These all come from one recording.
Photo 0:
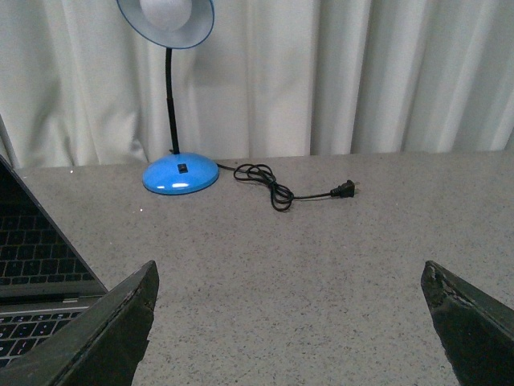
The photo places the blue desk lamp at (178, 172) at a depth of 56.8 cm.
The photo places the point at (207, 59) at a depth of 58.0 cm.
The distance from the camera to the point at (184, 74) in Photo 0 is 58.3 cm.
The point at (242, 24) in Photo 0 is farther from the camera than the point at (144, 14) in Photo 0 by 17.9 cm.
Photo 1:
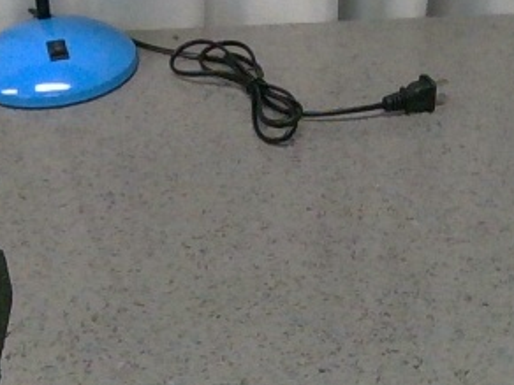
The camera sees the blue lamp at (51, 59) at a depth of 54.7 cm.
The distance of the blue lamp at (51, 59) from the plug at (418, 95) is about 28.8 cm.
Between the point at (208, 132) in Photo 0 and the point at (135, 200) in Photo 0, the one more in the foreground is the point at (135, 200) in Photo 0.
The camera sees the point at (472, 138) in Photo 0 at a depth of 72.4 cm.
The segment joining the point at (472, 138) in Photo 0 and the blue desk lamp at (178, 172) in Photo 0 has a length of 65.7 cm.
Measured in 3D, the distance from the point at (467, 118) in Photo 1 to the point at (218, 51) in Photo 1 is 22.3 cm.
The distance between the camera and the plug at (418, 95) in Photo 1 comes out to 53.1 cm.
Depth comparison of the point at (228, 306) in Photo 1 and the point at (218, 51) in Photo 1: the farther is the point at (218, 51) in Photo 1.
